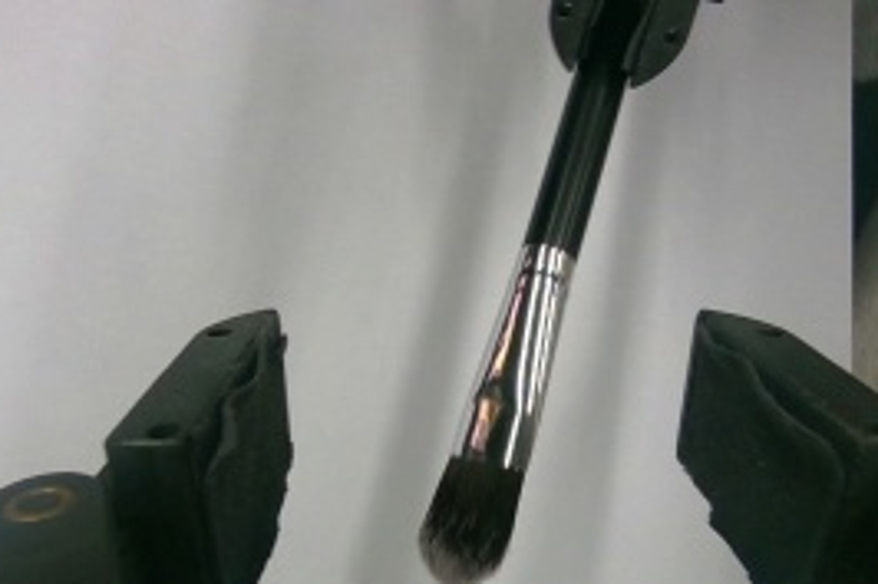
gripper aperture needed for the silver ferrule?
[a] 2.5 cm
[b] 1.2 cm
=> [b] 1.2 cm
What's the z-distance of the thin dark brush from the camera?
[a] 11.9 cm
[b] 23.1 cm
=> [a] 11.9 cm
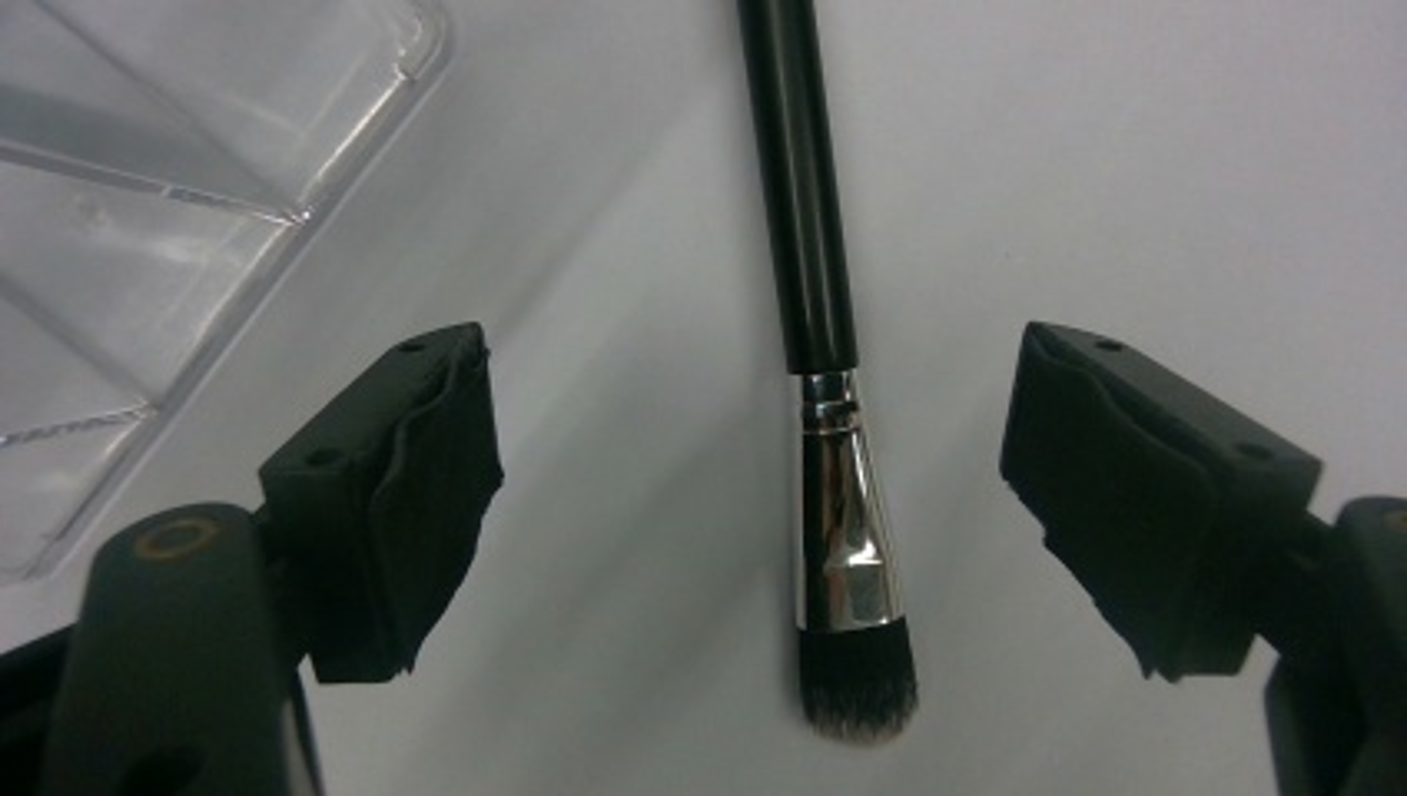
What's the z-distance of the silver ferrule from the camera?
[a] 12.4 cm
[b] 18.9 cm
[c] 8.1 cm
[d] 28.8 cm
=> [a] 12.4 cm
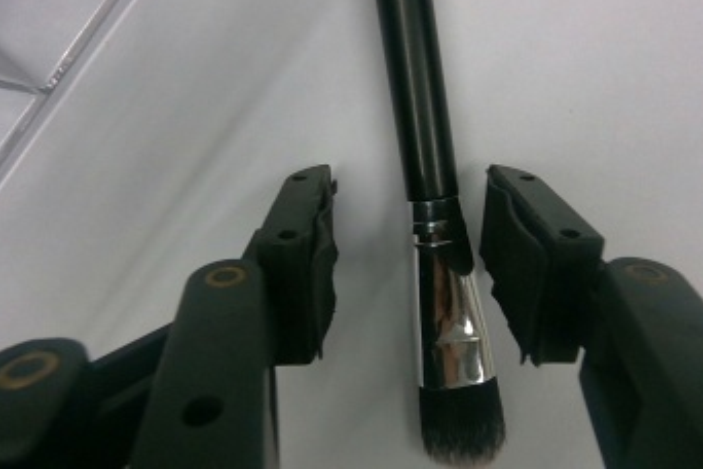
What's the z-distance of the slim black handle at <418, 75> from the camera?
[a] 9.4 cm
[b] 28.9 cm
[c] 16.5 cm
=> [a] 9.4 cm
